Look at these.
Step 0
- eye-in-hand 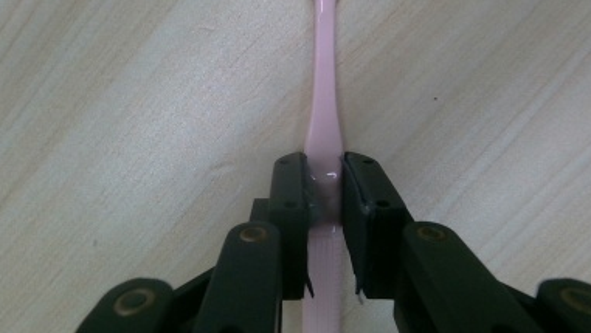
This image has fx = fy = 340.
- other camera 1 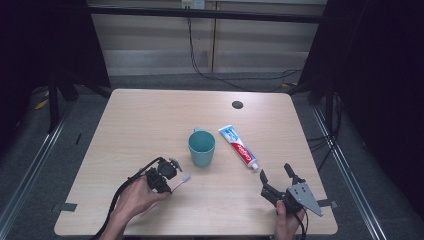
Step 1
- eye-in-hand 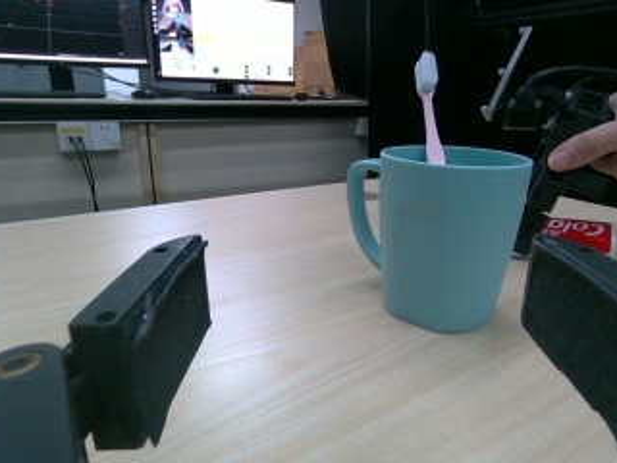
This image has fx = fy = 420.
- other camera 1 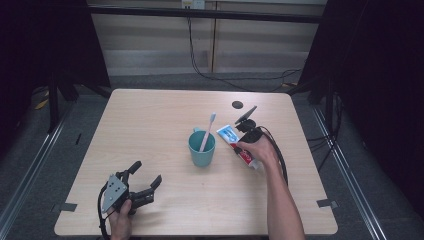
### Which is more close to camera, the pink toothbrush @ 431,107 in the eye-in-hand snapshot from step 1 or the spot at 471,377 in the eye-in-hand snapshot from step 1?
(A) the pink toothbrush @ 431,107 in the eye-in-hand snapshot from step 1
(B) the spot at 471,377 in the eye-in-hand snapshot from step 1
(B) the spot at 471,377 in the eye-in-hand snapshot from step 1

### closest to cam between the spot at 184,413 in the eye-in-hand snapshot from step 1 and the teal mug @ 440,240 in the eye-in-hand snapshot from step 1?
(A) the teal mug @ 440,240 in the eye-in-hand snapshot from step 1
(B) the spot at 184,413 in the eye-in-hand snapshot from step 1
(B) the spot at 184,413 in the eye-in-hand snapshot from step 1

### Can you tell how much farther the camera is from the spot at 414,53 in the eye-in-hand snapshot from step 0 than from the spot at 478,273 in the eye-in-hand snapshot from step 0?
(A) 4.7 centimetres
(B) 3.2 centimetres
(A) 4.7 centimetres

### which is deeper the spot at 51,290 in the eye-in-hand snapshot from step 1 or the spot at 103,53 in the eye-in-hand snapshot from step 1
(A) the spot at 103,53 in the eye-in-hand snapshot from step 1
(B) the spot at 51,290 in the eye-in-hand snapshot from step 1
(A) the spot at 103,53 in the eye-in-hand snapshot from step 1

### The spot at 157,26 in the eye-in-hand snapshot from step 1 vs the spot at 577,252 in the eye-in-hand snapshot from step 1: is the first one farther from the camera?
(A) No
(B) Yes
(B) Yes

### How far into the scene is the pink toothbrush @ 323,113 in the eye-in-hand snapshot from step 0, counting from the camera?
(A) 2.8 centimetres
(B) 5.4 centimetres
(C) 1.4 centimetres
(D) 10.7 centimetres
(D) 10.7 centimetres

